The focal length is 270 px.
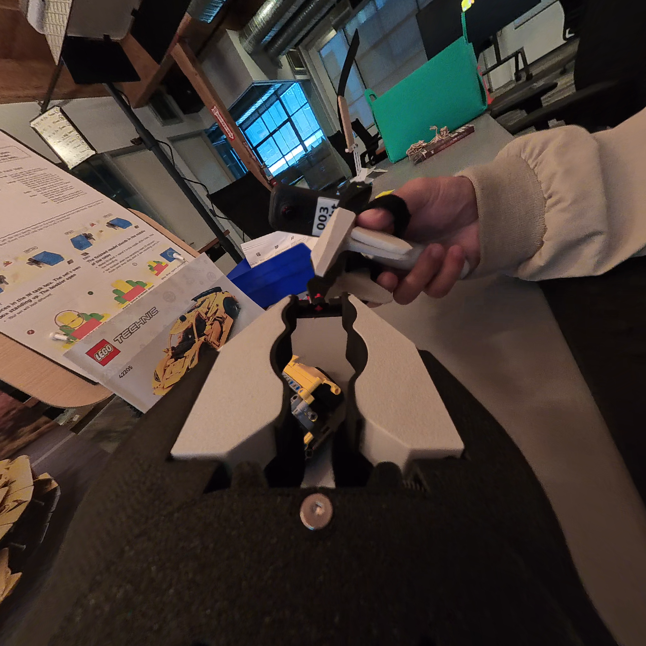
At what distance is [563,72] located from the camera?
3.822m

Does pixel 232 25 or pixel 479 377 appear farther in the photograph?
pixel 232 25

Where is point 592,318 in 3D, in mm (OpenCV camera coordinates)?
(197, -3, 198)

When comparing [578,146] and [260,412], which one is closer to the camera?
[260,412]

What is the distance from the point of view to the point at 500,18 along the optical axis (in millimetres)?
4343

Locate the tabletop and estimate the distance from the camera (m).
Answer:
(472,349), 0.254 m

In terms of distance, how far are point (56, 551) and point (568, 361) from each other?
54.3 centimetres

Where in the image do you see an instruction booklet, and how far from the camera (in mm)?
[157,335], 394 mm

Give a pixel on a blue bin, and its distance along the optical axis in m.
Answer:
(276, 276), 0.594 m

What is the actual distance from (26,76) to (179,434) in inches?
208.62

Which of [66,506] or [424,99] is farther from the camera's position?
[424,99]

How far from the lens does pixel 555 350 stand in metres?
0.212

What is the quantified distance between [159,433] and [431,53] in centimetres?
709.7

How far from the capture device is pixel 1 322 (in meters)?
0.337

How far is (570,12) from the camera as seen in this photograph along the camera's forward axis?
3.397 meters

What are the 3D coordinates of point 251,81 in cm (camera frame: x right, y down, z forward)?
(-121.5, -412.9, 462.9)

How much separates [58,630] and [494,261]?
286 mm

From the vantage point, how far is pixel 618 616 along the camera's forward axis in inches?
4.49

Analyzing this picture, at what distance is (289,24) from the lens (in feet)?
14.936

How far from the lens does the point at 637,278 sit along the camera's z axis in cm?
19.9
